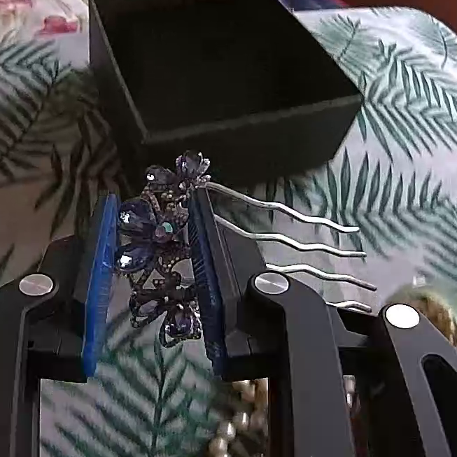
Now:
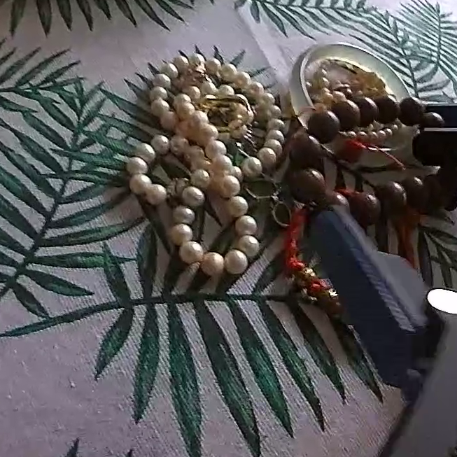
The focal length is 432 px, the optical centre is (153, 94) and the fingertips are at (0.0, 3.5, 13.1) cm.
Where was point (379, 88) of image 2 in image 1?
[445, 326]
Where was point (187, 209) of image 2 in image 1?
out of view
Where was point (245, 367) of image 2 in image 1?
out of view
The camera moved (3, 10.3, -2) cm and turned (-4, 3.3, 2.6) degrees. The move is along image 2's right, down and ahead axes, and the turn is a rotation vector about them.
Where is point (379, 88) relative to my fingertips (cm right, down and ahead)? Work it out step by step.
Match in image 1: (445, 326)
Lens distortion: too large to triangulate
Depth ≈ 19.7 cm
Right of the camera ≈ 11.4 cm
Down from the camera ≈ -0.3 cm
From the fingertips = (right, down, depth) − fingertips = (11.4, -0.3, 19.7) − (0.0, 3.5, 13.1) = (11.4, -3.8, 6.6) cm
Would closing now pinch that exact spot? no
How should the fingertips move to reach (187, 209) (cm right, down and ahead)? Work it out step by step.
Match in image 1: out of view, so can't triangulate
Depth ≈ 14.7 cm
Right of the camera = (x − centre x) × depth ÷ focal length = (187 − 153) × 14.7 ÷ 432 = 1.2 cm
Down from the camera = (y − centre y) × depth ÷ focal length = (209 − 94) × 14.7 ÷ 432 = 3.9 cm
From the fingertips = (right, down, depth) − fingertips = (1.2, 3.9, 14.7) − (0.0, 3.5, 13.1) = (1.2, 0.4, 1.6) cm
Would closing now pinch that exact spot? maybe
